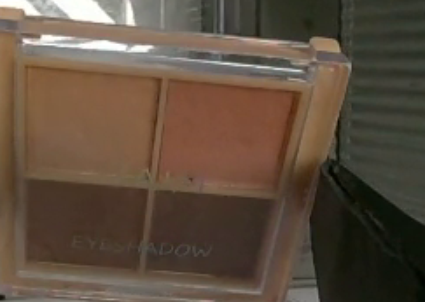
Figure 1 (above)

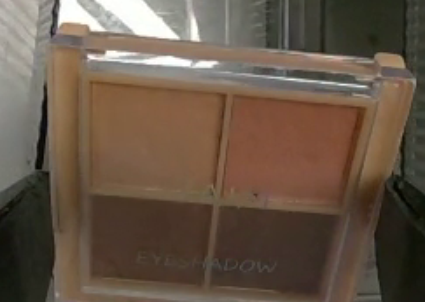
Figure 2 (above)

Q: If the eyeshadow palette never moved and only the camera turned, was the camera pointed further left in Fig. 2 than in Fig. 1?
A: Yes.
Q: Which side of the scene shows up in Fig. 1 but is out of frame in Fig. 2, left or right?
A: Right.
